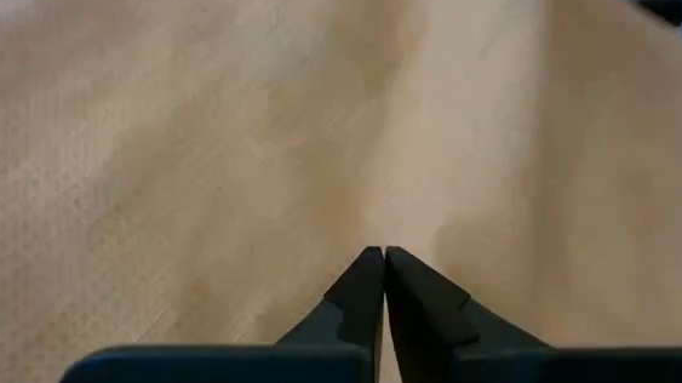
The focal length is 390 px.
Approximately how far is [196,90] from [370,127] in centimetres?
6.9

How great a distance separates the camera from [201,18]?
161mm

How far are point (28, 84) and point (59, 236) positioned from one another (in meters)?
0.055

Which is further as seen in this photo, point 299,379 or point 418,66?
point 418,66

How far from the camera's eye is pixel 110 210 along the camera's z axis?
128 millimetres

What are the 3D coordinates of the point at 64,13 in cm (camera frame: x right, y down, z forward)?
(-10.2, -6.5, 14.5)

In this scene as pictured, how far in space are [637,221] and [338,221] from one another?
0.498ft

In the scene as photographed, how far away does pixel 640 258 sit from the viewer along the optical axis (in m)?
0.181

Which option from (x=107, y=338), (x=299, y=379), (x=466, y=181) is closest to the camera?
(x=299, y=379)

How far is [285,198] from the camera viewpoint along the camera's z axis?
0.478ft

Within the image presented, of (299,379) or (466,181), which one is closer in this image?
(299,379)

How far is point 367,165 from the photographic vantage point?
16.0cm

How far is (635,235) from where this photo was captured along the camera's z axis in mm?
184

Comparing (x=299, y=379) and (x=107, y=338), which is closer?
(x=299, y=379)

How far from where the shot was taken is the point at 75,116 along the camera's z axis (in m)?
0.135

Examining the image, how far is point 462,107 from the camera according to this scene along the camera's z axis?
0.180 m

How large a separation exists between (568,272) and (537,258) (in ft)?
0.055

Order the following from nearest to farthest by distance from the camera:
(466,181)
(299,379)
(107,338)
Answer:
(299,379) → (107,338) → (466,181)

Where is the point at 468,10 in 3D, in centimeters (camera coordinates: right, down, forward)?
(6.6, -9.4, 20.1)

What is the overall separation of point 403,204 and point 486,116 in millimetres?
63

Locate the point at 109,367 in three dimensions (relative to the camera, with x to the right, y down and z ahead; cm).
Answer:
(-2.1, 1.6, 3.5)

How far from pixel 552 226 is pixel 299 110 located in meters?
0.122

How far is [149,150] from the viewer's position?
13.8 cm
